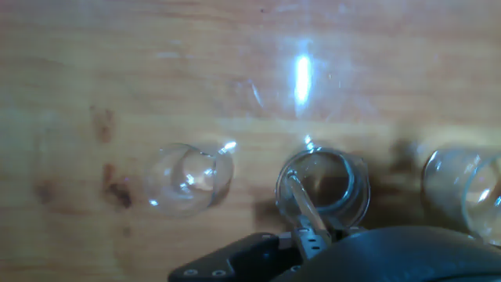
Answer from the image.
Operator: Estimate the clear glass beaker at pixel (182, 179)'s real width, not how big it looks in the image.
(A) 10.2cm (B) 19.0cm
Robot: (A)
